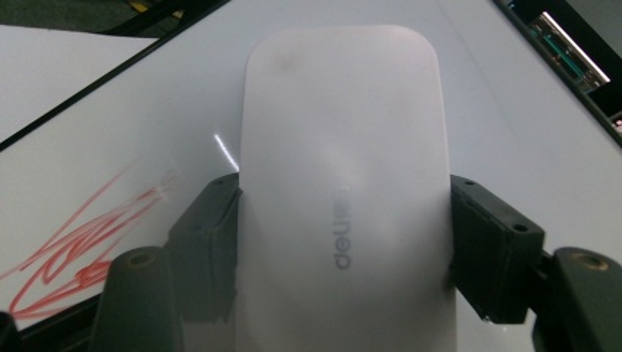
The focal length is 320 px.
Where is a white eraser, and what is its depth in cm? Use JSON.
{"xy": [345, 182], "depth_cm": 8.7}
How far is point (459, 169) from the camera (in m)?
0.12
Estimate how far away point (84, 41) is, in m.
0.30
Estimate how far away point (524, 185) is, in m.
0.12
